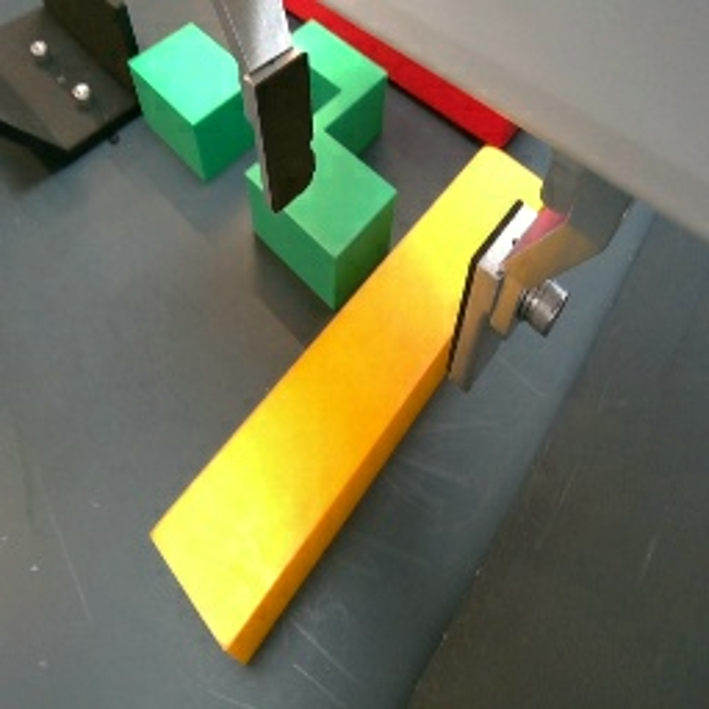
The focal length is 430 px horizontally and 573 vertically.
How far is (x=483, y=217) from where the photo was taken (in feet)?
0.635

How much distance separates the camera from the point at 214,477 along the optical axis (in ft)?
0.464

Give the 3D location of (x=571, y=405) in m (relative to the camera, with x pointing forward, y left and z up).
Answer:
(0.185, -0.097, -0.017)

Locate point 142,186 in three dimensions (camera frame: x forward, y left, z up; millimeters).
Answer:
(246, 117, 72)

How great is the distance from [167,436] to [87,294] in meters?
0.077

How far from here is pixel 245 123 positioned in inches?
9.83

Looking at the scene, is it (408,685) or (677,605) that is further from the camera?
(408,685)

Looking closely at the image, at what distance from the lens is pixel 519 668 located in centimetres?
12.8

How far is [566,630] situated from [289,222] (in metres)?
0.161

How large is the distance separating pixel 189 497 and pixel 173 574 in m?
0.041

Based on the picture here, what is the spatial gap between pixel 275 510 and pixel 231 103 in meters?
0.176

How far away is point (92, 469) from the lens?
178 mm

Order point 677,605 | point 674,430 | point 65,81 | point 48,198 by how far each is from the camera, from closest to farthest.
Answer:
1. point 677,605
2. point 674,430
3. point 48,198
4. point 65,81

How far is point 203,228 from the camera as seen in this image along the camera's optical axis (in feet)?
0.768

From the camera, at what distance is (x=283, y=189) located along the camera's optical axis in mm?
182

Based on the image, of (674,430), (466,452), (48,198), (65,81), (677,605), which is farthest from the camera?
(65,81)

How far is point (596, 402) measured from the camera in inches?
6.98

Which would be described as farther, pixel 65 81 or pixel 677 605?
pixel 65 81

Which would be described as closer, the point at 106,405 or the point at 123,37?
the point at 106,405

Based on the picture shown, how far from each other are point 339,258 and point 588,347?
12.7 cm

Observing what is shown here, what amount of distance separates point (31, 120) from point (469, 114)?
0.840 ft

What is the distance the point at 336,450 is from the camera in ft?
0.483

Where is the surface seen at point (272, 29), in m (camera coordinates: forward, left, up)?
(0.153, 0.026, 0.087)
